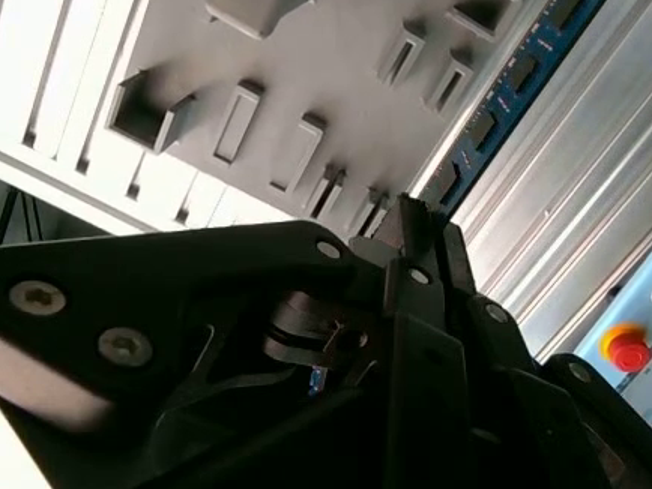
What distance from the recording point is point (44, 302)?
0.081 meters

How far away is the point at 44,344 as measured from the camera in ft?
0.244

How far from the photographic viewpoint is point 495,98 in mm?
166

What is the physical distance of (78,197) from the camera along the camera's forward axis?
477 millimetres

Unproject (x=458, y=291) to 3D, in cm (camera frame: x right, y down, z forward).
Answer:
(3.1, 1.1, 13.5)

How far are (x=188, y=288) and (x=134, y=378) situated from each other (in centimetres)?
2.1

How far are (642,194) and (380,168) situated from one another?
195 millimetres

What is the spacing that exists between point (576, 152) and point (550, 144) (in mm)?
20

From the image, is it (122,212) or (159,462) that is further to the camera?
(122,212)

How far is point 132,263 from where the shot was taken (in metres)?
0.094

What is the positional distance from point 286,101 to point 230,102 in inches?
1.46

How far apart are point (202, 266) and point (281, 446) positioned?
3.6cm

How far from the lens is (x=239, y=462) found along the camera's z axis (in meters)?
0.070

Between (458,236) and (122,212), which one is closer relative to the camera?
(458,236)

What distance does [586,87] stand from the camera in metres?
0.394

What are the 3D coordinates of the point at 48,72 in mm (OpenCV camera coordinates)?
(-190, -118, 434)

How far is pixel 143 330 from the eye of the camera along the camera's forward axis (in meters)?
0.082

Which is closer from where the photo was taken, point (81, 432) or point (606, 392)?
point (81, 432)

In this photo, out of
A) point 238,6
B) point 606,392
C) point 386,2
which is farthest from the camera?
point 386,2

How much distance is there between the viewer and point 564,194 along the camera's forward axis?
1.410 feet

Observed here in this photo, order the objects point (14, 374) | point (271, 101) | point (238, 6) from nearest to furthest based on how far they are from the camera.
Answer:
point (14, 374)
point (238, 6)
point (271, 101)

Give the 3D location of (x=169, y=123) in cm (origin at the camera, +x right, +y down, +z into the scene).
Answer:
(-9.9, -7.7, 39.6)

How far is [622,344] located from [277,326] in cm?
38.6
